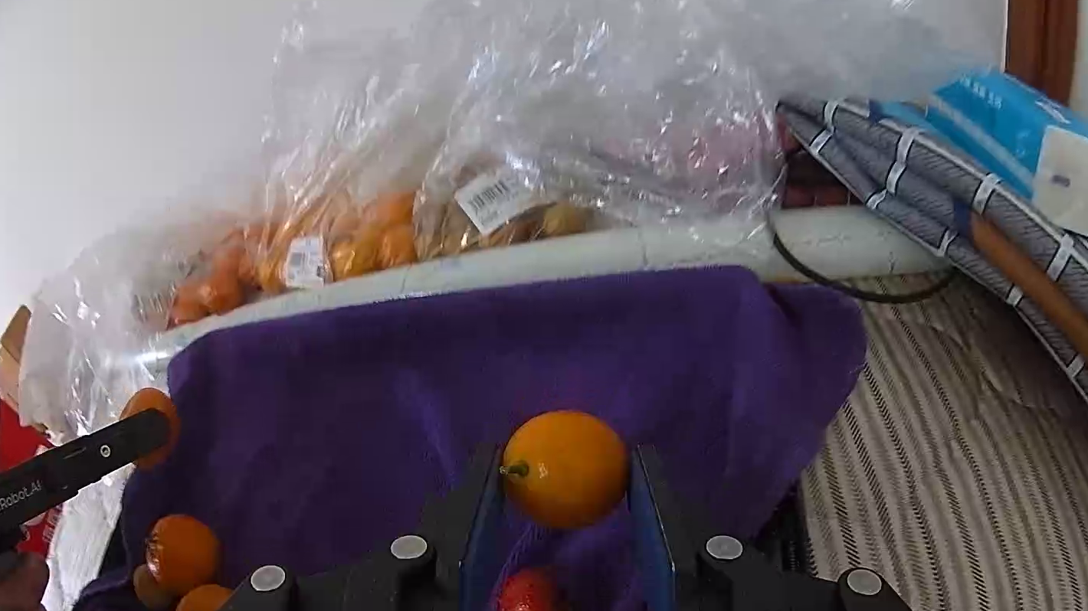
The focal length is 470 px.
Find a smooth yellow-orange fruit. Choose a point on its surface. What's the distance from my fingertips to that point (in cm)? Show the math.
Where the fingertips would meet: pixel (569, 468), depth ≈ 12.9 cm
Smooth yellow-orange fruit: pixel (565, 468), depth ≈ 10.5 cm
Ahead = object depth − fingertip depth = 10.5 − 12.9 = -2.4 cm
Right of the fingertips ≈ -0.1 cm
Down from the fingertips ≈ -0.7 cm
Straight-line distance = √(ahead² + right² + down²) = √((-2.4)² + (-0.1)² + (-0.7)²) = 2.5 cm
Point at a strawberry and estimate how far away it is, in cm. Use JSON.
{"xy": [531, 602], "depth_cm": 11.9}
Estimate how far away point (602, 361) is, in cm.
19.0
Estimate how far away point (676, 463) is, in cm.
15.5
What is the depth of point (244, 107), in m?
0.29
